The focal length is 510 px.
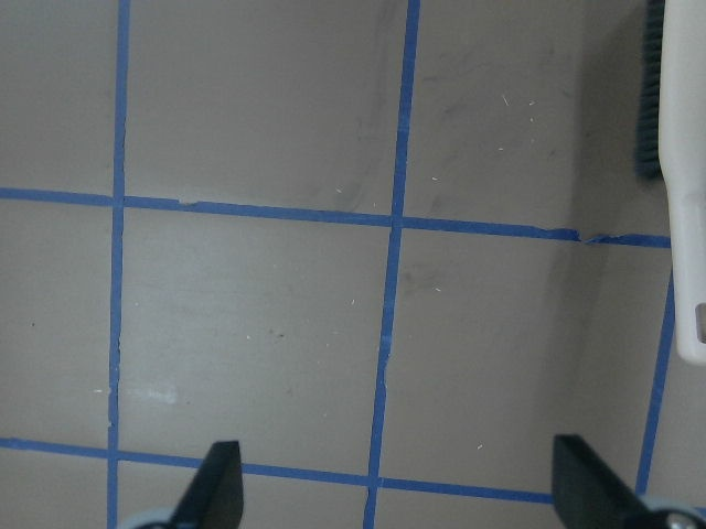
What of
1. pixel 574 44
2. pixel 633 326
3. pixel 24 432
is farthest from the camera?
pixel 24 432

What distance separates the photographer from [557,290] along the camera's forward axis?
0.436 m

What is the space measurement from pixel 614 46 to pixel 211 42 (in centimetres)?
32.8

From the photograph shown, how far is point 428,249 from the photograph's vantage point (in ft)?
1.438

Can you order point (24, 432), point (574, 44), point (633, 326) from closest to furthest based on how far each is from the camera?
point (574, 44)
point (633, 326)
point (24, 432)

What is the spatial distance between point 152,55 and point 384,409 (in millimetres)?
365

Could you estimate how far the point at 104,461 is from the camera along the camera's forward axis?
483 mm

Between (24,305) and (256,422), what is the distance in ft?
0.780

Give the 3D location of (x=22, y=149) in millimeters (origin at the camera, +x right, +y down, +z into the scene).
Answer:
(-292, -103, 448)

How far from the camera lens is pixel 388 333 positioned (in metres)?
0.450

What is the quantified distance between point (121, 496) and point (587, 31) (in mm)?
582

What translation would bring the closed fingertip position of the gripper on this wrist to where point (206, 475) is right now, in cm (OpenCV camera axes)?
(-4.8, -0.7, -3.6)

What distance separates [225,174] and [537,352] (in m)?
0.310

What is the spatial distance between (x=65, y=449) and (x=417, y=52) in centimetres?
48.1

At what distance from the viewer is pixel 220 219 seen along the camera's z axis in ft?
1.462

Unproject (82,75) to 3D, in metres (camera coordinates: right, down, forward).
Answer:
(-0.233, -0.163, 0.436)

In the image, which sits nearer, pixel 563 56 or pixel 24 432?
pixel 563 56

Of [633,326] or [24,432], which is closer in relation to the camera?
[633,326]

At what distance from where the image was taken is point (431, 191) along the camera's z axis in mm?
432

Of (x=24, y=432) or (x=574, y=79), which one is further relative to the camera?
(x=24, y=432)

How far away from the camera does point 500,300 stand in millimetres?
440

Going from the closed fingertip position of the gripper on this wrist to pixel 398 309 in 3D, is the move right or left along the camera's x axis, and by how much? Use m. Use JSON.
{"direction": "right", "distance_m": 0.026}

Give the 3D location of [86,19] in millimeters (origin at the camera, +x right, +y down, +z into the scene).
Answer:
(-226, -209, 429)

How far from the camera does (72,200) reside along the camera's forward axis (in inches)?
17.78

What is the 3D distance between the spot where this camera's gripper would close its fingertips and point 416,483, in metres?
0.340

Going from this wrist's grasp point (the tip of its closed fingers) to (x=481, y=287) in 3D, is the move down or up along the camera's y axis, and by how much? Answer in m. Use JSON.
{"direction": "up", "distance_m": 0.040}

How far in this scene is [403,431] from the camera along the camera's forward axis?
18.14 inches
